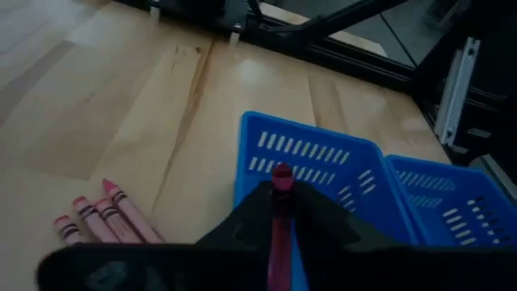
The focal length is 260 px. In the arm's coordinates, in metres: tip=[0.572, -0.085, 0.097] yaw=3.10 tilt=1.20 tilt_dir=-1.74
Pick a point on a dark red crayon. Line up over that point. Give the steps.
Dark red crayon: pixel (279, 222)
Going straight down, the gripper lands at: (284, 193)
Offset right in the image: about -0.003 m
Offset up in the image: about -0.014 m
Image right, in the arm's axes = (cos(yaw), sin(yaw)) = (cos(3.10), sin(3.10)) = (-0.999, 0.042)
Image up, in the arm's axes = (-sin(yaw), cos(yaw)) = (-0.042, -0.999)
Move = offset right * image right + offset up * image up = -0.003 * (-0.999, 0.042) + (-0.014) * (-0.042, -0.999) = (0.004, 0.014) m
Goal = tip + move = (0.572, -0.085) + (0.004, 0.014) = (0.576, -0.071) m
Length of the move = sqrt(0.004^2 + 0.014^2) = 0.015 m
Lined up before moving (within 0.02 m)? 0.015 < 0.02, so yes
